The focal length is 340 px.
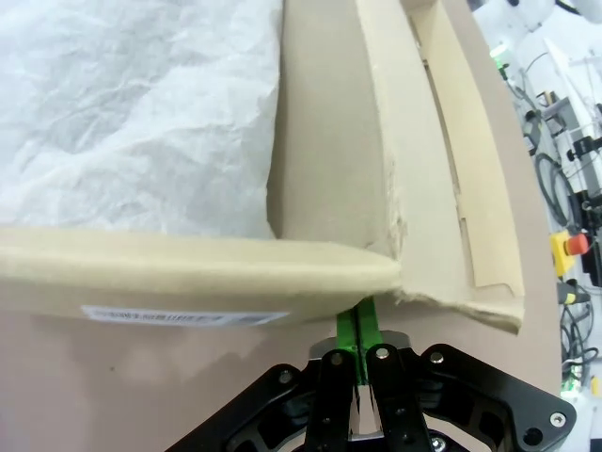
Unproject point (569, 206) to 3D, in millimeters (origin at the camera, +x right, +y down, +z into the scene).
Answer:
(711, -66, 712)

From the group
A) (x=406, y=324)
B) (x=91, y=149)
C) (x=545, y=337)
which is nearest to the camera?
(x=91, y=149)

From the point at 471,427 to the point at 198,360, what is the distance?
4.94 inches

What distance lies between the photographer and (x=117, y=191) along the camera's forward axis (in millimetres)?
81

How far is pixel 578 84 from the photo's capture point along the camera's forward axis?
76.7 centimetres

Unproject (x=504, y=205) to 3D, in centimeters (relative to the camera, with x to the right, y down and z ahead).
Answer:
(16.2, -2.1, 24.1)

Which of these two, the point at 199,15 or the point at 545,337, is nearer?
the point at 199,15

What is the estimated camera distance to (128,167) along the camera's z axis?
0.278 feet

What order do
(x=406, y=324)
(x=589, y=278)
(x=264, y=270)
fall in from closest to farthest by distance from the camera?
(x=264, y=270), (x=406, y=324), (x=589, y=278)

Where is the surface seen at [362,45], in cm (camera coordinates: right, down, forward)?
(1.8, -5.6, 9.2)

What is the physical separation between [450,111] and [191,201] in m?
0.269

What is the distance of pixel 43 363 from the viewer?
0.121m

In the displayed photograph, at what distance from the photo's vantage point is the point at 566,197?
71.4 cm

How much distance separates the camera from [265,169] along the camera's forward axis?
12.6 centimetres

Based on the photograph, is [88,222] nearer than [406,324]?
Yes

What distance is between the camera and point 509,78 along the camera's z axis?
0.660m

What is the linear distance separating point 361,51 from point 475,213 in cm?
20.6

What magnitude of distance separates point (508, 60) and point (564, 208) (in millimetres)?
393

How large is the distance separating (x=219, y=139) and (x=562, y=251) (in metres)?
0.666

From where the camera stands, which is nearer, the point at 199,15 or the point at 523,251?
the point at 199,15

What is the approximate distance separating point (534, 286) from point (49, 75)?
412mm

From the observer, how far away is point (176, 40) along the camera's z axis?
11.3cm

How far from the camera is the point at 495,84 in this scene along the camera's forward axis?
15.36 inches
